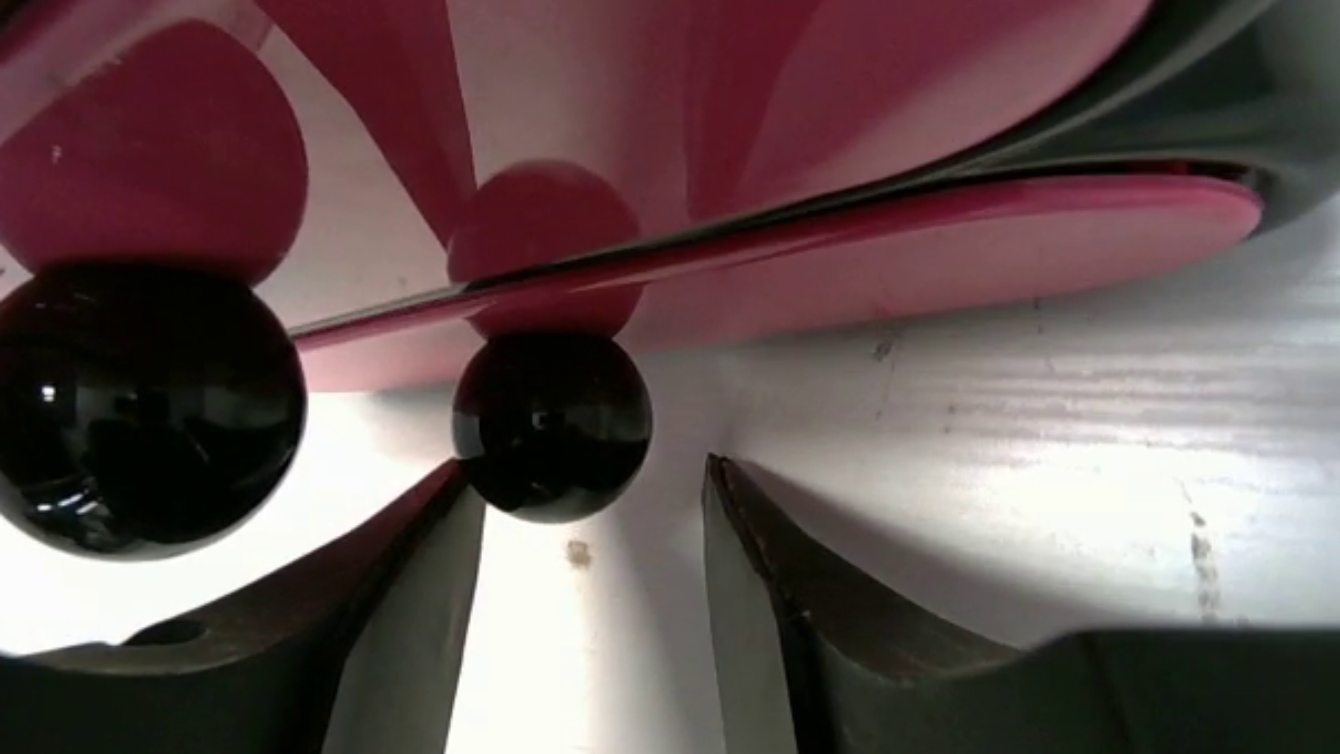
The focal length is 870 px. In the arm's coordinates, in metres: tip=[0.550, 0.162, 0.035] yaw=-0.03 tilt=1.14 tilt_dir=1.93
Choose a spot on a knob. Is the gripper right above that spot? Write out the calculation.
Knob: at (129, 398)
Spot straight below the gripper: (594, 480)
Gap right in the picture ~ 0.013 m (as if seen from straight overhead; perspective puts the point's pixel left of the landing spot)
Gap up in the picture ~ 0.006 m
Picture right, in the arm's axes = (cos(yaw), sin(yaw)) = (cos(-0.03), sin(-0.03)) = (1.000, -0.030)
Picture up, in the arm's axes = (-sin(yaw), cos(yaw)) = (0.030, 1.000)
Move = gap right * picture right + gap up * picture up = 0.013 * (1.000, -0.030) + 0.006 * (0.030, 1.000) = (0.013, 0.006) m
Target = tip + move = (0.550, 0.162) + (0.013, 0.006) = (0.563, 0.168) m
Length of the move = sqrt(0.013**2 + 0.006**2) = 0.014 m
Lined up (within 0.02 m)? 0.014 < 0.02, so yes
